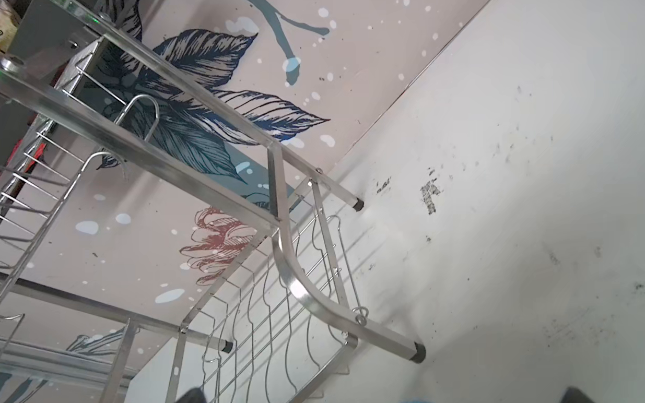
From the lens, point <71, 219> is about 70.6 centimeters away.
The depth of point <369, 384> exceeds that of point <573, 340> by 12.6 centimeters.
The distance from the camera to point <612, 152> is 25.0 centimeters.
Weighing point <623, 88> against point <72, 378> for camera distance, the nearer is point <623, 88>.
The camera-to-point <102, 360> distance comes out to 91.5 centimeters.
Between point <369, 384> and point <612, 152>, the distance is 29.4 centimeters.
